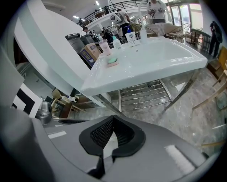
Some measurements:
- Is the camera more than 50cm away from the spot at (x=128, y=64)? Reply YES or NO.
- NO
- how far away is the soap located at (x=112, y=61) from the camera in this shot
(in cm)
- 39.8cm
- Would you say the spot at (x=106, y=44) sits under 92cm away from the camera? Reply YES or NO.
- YES
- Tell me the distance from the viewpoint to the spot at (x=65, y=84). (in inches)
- 45.9in
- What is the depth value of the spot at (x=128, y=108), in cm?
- 92.4cm
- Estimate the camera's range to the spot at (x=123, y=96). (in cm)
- 106.9cm
